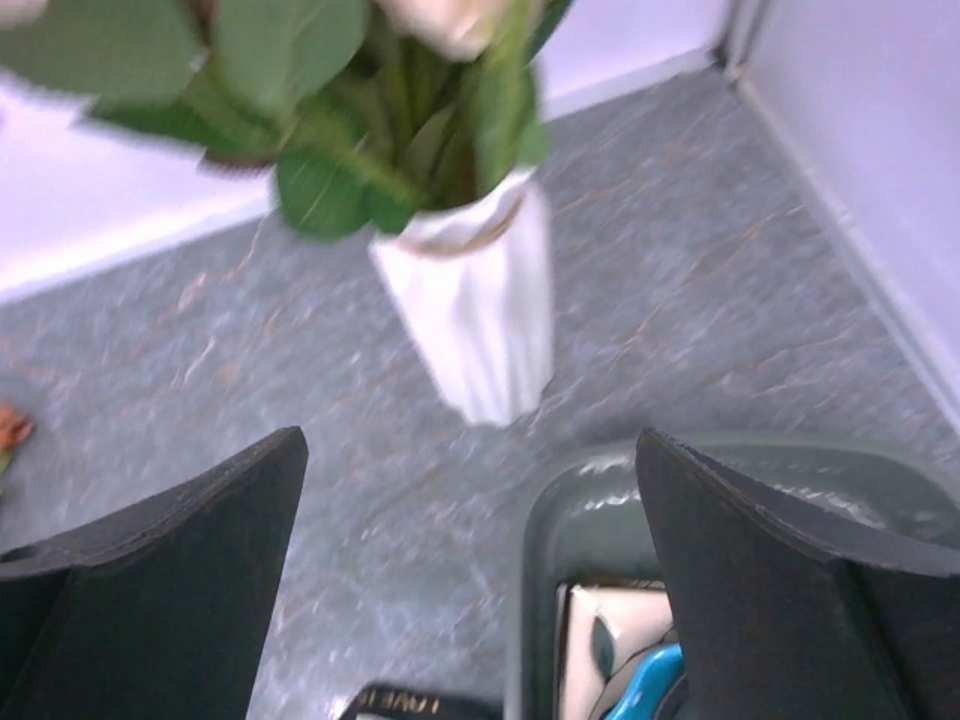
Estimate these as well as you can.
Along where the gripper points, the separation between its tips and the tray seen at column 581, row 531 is eight centimetres.
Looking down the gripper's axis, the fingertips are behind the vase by ten centimetres.
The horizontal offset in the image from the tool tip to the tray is seven centimetres right.
